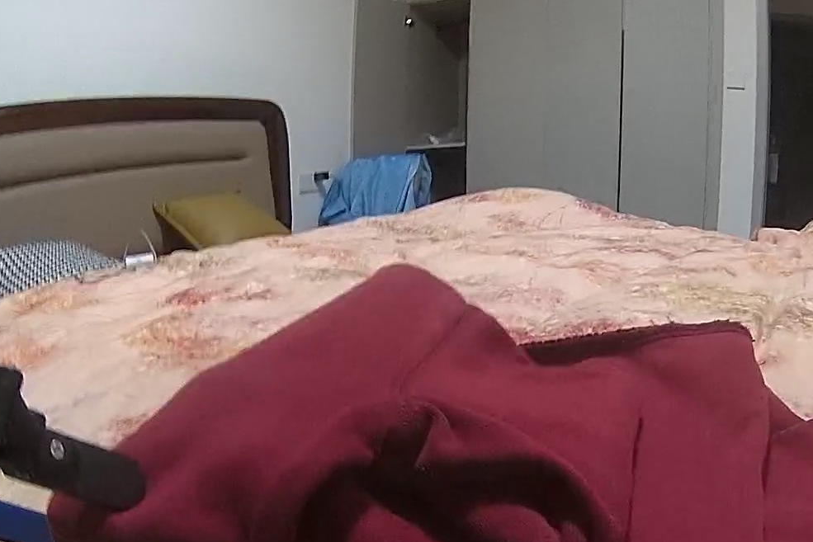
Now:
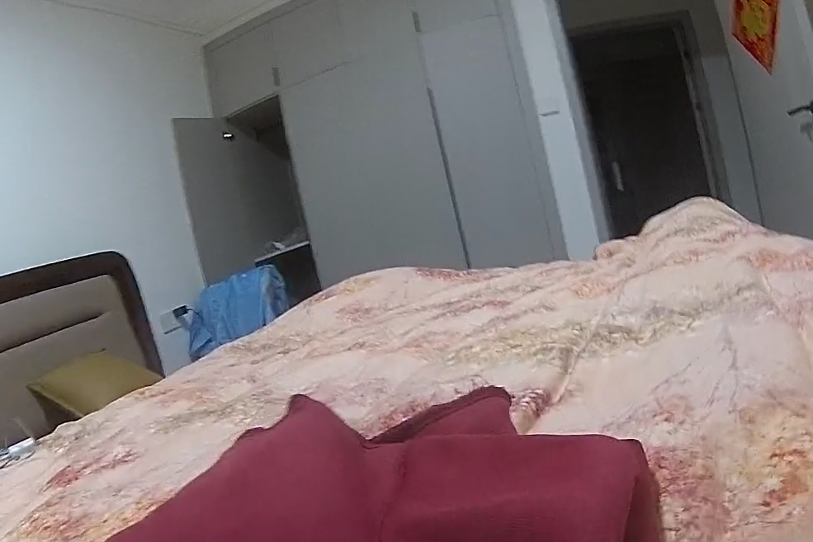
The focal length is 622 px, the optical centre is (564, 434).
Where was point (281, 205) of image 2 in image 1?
[445, 102]
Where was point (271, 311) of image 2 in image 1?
[413, 200]
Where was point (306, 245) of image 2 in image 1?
[462, 146]
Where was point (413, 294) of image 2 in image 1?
[568, 220]
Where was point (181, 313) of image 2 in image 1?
[321, 178]
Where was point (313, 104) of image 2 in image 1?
[503, 13]
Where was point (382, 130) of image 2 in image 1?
[566, 57]
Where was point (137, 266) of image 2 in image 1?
[290, 122]
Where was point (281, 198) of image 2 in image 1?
[446, 95]
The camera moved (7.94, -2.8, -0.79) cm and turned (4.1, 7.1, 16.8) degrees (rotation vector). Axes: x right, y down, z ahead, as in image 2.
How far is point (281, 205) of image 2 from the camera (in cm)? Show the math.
Match in image 1: (445, 102)
Lens distortion: too large to triangulate
Depth ~ 340.5 cm
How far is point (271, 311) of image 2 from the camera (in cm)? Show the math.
Match in image 1: (413, 200)
Lens distortion: too large to triangulate
Depth ~ 263.3 cm
